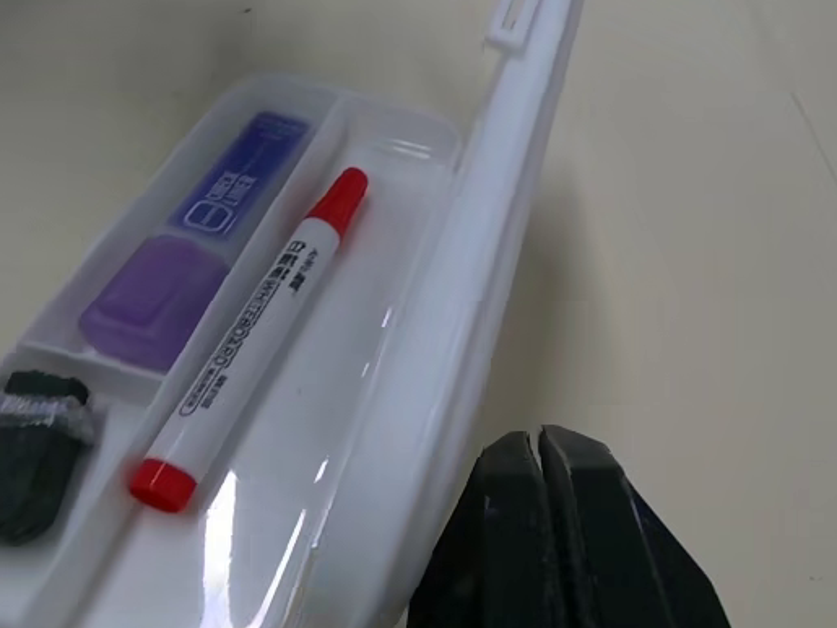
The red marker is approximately 1.4 cm in width.
